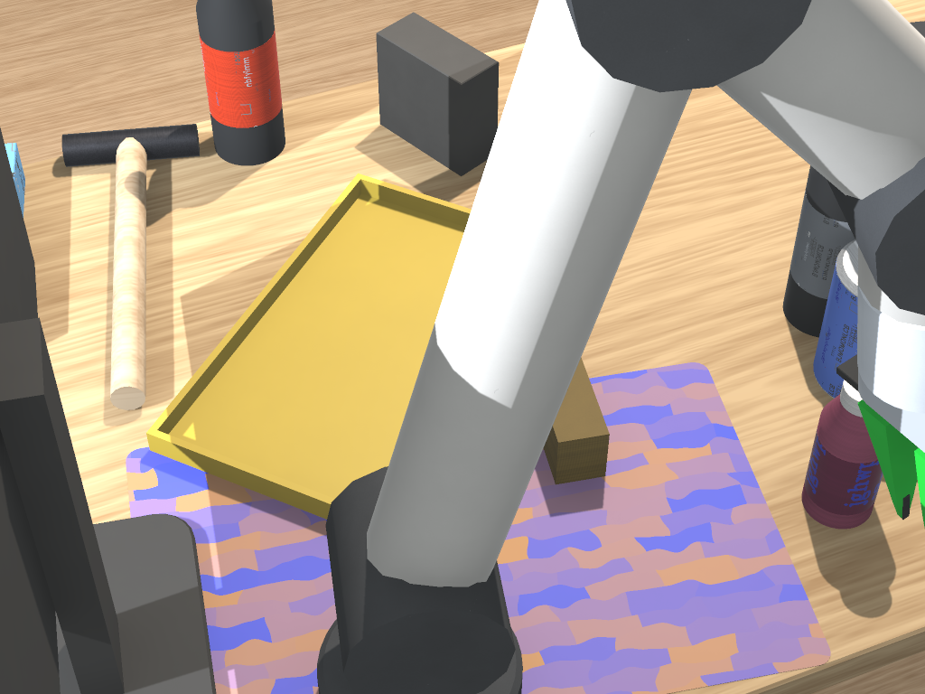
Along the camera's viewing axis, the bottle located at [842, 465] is 1.059 m out.
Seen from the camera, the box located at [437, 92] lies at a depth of 1.319 m.
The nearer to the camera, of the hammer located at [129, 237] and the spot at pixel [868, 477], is the spot at pixel [868, 477].
